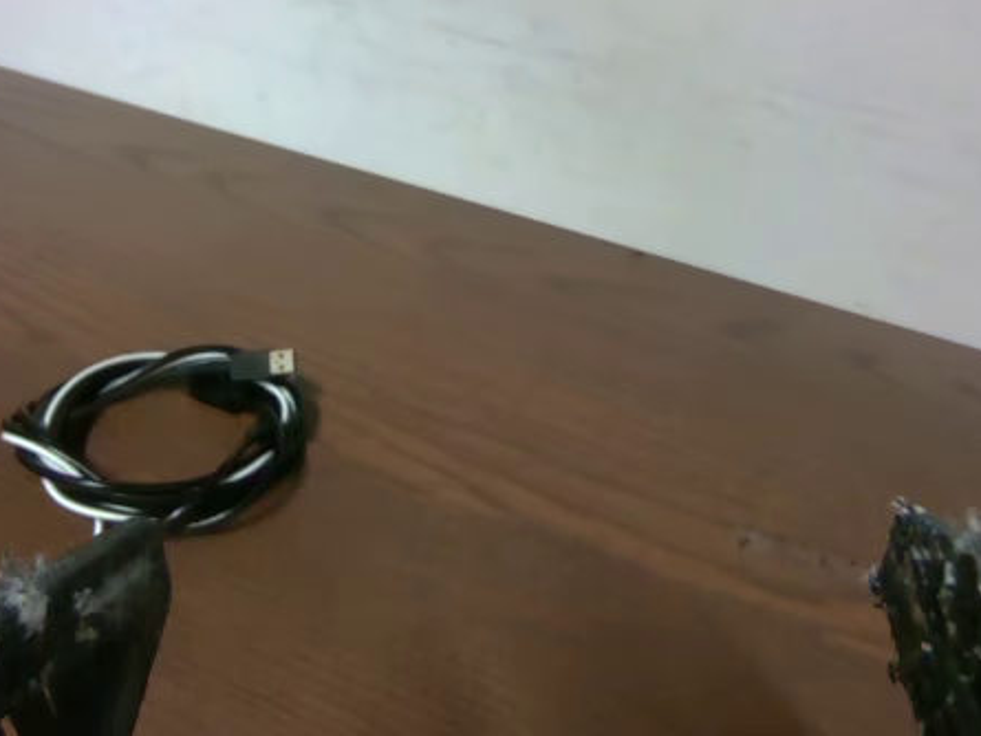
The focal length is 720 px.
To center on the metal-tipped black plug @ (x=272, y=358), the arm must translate left.
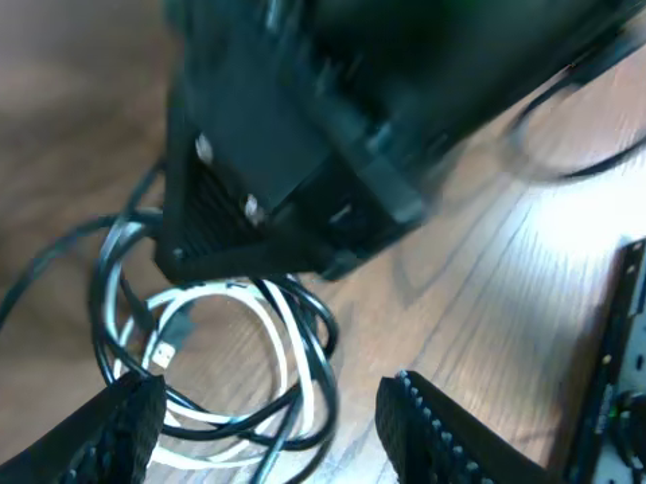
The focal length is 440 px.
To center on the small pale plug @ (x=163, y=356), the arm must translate left.
